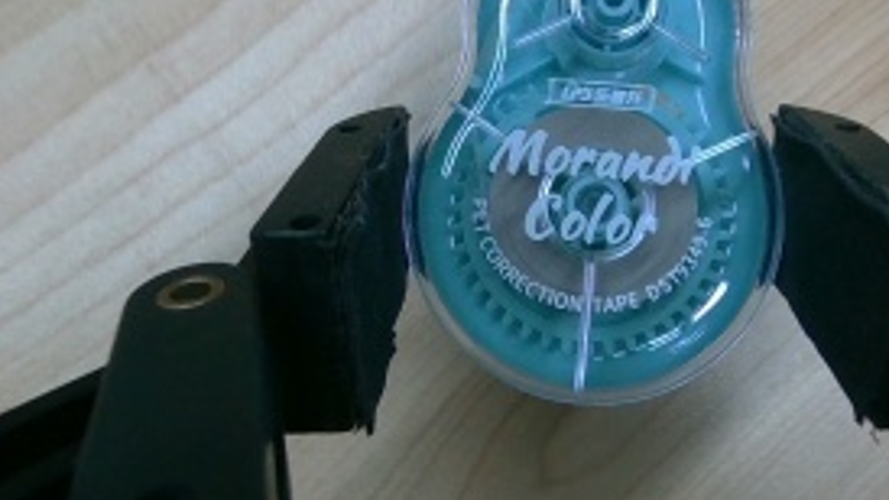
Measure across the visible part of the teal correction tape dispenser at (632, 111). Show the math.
Physical size: about 4.3 cm
Edges: (466, 57), (768, 156)
Size in the image = sqrt((768 - 466)^2 + (156 - 57)^2) = 318 px
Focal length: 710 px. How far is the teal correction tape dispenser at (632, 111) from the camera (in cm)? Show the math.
Depth = focal length * physical size / size in the image = 710 * 4.3 / 318 = 9.6 cm
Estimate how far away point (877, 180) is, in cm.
8.2
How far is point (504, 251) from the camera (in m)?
0.09
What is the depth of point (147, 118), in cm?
13.7
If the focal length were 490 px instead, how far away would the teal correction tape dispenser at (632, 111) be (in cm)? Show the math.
Depth = focal length * physical size / size in the image = 490 * 4.3 / 318 = 6.6 cm
